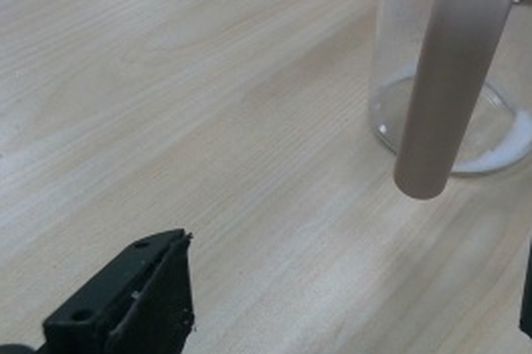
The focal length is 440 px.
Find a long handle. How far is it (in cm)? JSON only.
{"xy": [474, 1], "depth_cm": 10.5}
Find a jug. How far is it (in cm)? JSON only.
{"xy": [482, 35], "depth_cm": 10.8}
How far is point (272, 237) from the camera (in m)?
0.17
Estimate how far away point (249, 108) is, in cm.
21.1
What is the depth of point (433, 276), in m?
0.16
